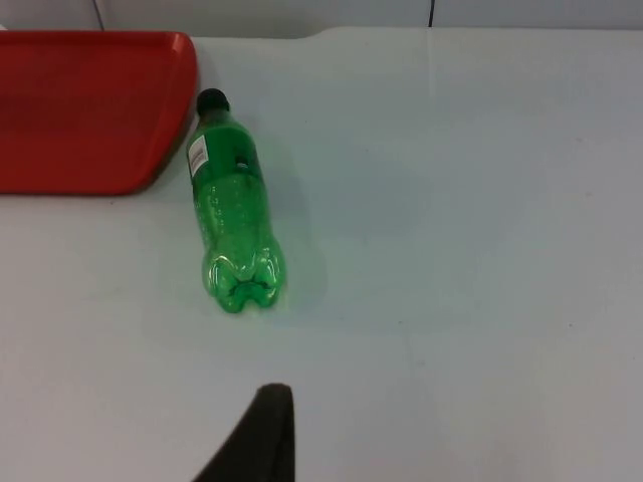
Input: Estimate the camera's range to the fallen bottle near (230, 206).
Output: 474 millimeters
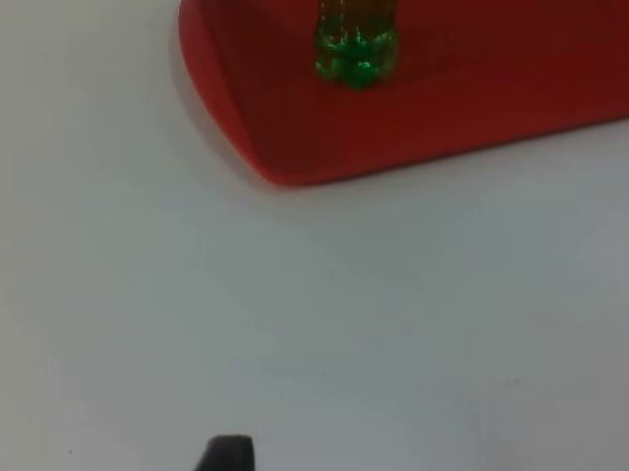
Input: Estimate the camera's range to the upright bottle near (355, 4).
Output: 572 millimeters
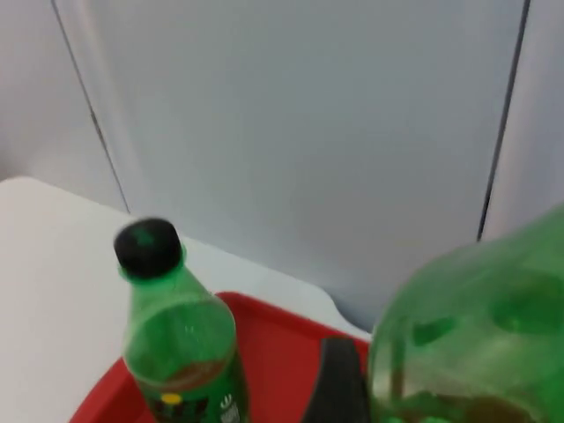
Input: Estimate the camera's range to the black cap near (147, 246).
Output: 251 millimeters
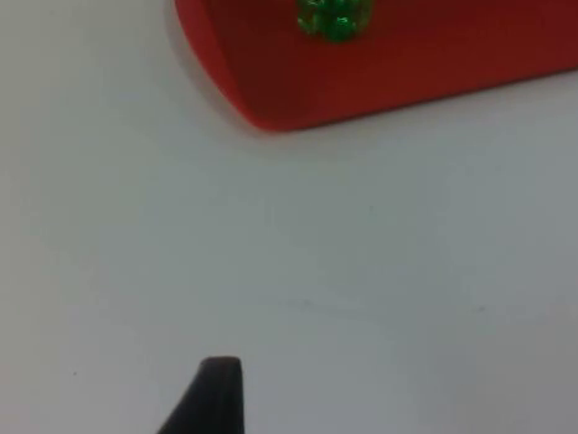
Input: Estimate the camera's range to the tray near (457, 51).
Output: 608 millimeters
